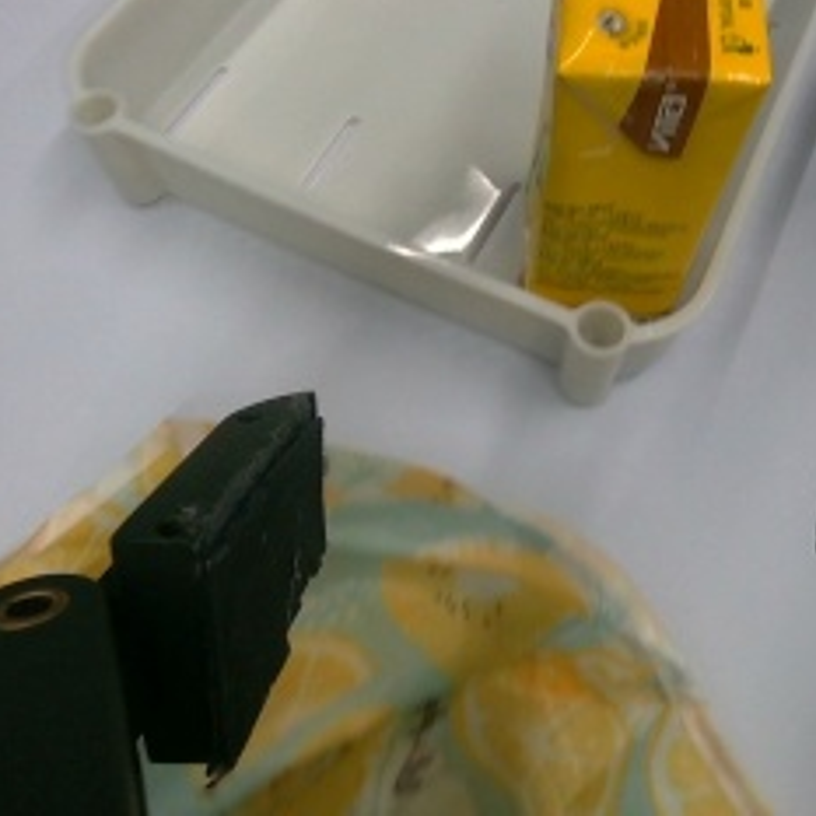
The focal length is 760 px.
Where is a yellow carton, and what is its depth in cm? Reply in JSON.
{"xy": [660, 54], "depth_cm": 14.8}
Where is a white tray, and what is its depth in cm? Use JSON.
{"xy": [313, 103], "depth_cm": 27.6}
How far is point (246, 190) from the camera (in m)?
0.216
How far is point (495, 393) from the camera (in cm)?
23.1
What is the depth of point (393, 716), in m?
0.154
